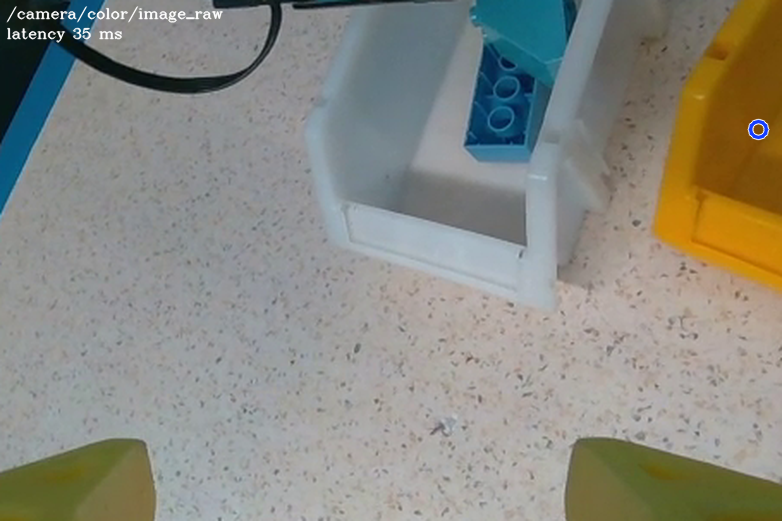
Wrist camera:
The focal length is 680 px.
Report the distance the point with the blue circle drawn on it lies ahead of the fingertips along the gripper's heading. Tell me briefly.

18.6 cm ahead.

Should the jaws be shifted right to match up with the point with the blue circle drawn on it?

yep

